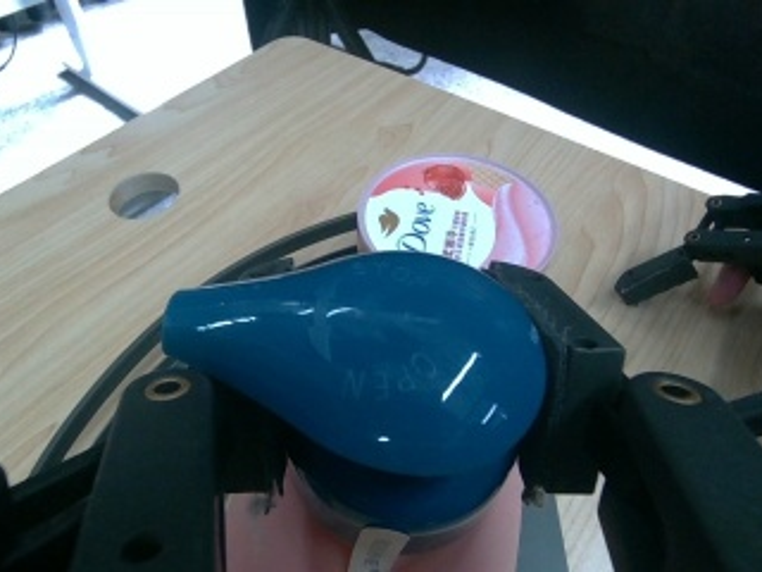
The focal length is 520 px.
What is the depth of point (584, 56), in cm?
109.6
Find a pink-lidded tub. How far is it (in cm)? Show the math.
Position in the image: (448, 206)
Opposite edges: (365, 194), (553, 223)
Apparent size = √((553 − 365)² + (223 − 194)²) = 190 px
Real size ≈ 9.2 cm
Distance from the camera = focal length × real size ÷ apparent size = 520 × 9.2 ÷ 190 = 25.2 cm
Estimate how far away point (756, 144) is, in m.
0.981
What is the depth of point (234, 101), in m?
0.445
